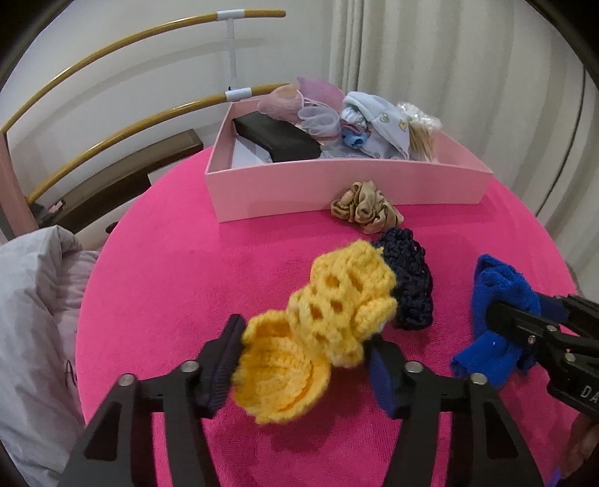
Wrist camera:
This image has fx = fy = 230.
Say the depth of pixel [277, 78]. Answer in centimeters. Digits only.
=> 125.0
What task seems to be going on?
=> Grippers seem to be picking up small fabric items, perhaps to tidy them into the pink box.
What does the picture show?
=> Robot grippers reach over a round, pink-covered table holding a yellow knitted item, dark and blue fabric pieces, a beige scrunchie and a pink box of small things.
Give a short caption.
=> A gripper at a yellow crocheted item on a bright pink table.
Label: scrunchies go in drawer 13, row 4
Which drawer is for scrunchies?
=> Drawer 13
